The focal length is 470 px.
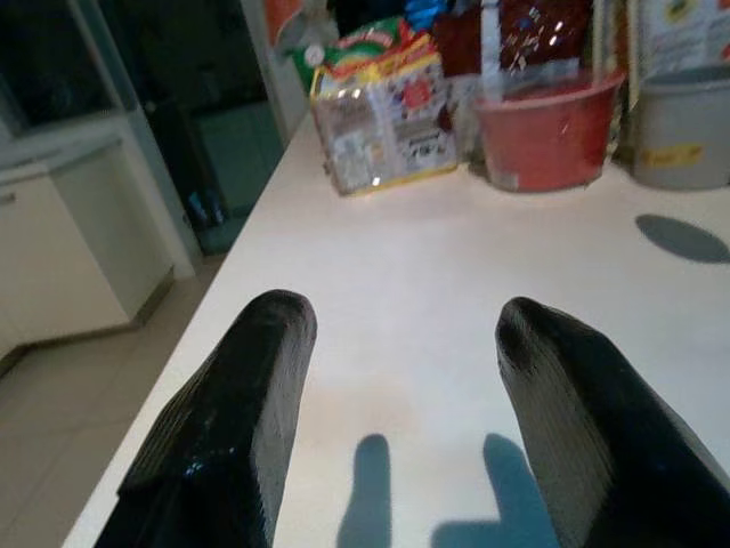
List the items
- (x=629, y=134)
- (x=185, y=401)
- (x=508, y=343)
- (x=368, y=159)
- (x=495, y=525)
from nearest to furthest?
(x=185, y=401) → (x=508, y=343) → (x=495, y=525) → (x=629, y=134) → (x=368, y=159)

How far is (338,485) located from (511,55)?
43.3 centimetres

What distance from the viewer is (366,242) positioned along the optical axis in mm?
407

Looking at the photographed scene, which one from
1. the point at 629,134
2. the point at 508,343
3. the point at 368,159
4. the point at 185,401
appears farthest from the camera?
the point at 368,159

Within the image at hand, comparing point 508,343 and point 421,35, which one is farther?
point 421,35

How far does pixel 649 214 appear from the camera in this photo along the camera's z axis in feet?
1.121

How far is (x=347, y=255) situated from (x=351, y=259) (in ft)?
0.036

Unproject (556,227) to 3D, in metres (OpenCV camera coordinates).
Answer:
(0.143, -0.035, 0.355)

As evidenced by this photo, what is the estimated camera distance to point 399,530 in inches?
6.74

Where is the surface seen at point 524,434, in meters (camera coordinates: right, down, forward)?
(0.032, 0.033, 0.096)

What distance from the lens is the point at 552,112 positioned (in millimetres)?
373

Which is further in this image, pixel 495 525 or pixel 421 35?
pixel 421 35

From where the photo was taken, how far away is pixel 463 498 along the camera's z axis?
177 millimetres

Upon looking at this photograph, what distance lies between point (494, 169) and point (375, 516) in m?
0.340

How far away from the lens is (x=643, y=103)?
35.7 cm

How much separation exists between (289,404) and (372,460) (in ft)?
0.440

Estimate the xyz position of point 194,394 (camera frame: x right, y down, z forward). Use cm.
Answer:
(-2.5, 1.7, 6.7)

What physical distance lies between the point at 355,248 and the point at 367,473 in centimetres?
23.0

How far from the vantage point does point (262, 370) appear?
0.069 meters

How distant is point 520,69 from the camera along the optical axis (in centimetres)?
46.5

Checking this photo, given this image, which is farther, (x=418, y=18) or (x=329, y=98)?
(x=418, y=18)

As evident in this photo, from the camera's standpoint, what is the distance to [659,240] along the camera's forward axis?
1.011ft

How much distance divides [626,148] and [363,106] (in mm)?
254
